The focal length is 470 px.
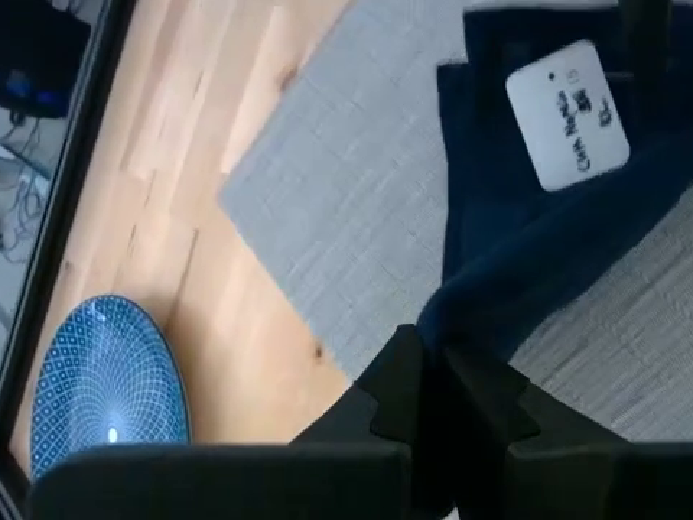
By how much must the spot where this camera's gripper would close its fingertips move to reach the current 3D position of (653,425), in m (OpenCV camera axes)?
(0.105, 0.047, 0.069)

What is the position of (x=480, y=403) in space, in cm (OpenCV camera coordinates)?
(1.9, 2.1, 6.6)

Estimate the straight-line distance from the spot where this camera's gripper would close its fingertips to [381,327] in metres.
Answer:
0.148

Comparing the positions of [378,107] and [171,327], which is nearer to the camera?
[378,107]

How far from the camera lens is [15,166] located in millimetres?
2528

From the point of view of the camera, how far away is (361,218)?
270mm

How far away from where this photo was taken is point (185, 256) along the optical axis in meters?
0.363

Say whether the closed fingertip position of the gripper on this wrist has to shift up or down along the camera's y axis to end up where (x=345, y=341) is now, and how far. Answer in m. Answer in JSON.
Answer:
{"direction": "down", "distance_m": 0.027}

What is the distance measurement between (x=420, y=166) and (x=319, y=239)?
77 mm

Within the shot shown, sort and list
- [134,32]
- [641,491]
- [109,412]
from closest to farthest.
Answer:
[641,491] < [109,412] < [134,32]

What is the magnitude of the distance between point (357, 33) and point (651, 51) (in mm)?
187

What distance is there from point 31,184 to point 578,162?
2905mm

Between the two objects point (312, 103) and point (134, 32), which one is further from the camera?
point (134, 32)

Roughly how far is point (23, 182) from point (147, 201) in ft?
8.729

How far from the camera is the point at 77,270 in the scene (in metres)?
0.456

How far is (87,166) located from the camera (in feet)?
1.512

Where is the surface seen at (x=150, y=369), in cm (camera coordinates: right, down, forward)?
(-14.6, 8.2, 36.0)

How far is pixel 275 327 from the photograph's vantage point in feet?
0.992

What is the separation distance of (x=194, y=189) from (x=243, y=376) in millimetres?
147

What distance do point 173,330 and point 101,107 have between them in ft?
0.771

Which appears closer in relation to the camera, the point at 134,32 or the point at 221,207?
the point at 221,207

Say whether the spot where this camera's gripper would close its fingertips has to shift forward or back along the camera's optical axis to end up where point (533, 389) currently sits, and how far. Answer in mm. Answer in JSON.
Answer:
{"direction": "back", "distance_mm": 38}

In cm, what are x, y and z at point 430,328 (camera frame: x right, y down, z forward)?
(1.8, 1.4, 9.7)

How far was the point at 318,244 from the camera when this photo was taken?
288 mm

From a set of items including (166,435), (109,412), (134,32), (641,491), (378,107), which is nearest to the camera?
(641,491)

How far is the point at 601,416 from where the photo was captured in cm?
18.8

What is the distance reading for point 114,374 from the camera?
0.387m
